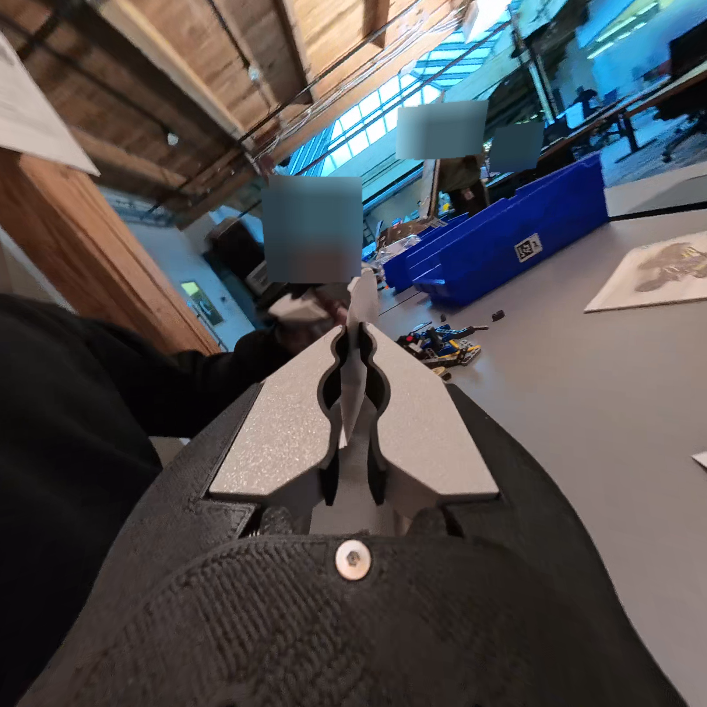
Compute the depth of the spot at (280, 456) in camera coordinates. Report lengths in metres. Number only.
0.071

Guess how far the spot at (1, 491) is from the lens. Report lengths in metres. Number only.
0.201

Work out which of the spot at (9, 639) and the spot at (455, 498) is closer to the camera.
spot at (455, 498)

Quick one: the spot at (37, 608) nearer the lens than the spot at (113, 238)?
Yep.

How far back from the lens is the spot at (243, 88) in metres? Number only.
3.881

